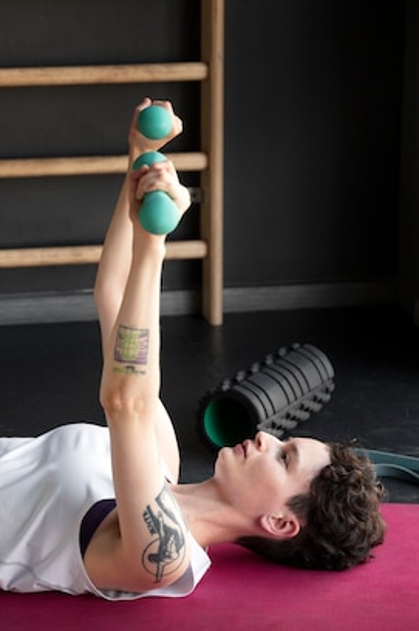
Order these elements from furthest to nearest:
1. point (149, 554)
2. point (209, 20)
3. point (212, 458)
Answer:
point (209, 20) > point (212, 458) > point (149, 554)

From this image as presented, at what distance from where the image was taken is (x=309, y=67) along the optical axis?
4.79 m

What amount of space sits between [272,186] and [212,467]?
164 cm

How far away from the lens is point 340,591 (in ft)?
9.11

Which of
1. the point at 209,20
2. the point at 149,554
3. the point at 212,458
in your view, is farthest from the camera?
the point at 209,20

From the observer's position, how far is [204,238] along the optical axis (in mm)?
4731

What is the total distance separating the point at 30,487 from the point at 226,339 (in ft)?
6.75

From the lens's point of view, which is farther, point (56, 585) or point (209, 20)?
point (209, 20)

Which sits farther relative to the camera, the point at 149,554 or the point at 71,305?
the point at 71,305

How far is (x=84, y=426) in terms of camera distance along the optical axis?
2.74 meters

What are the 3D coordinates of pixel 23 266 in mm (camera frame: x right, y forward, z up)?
(-665, 4724, 175)

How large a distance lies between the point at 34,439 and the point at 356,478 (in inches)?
26.1

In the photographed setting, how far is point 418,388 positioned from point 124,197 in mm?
1720

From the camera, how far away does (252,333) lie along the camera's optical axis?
15.3ft

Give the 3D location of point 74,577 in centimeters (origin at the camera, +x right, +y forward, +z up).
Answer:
(-27, 264, -52)

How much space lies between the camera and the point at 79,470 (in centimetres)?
260

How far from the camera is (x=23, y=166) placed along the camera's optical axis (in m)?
4.39

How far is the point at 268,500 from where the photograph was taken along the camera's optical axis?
2666 millimetres

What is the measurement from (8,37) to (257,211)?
111cm

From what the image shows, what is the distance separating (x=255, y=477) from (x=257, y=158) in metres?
2.35

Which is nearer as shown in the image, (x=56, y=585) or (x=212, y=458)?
(x=56, y=585)

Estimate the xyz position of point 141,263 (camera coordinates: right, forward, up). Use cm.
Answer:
(-11, 221, 9)

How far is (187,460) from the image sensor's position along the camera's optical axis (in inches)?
141
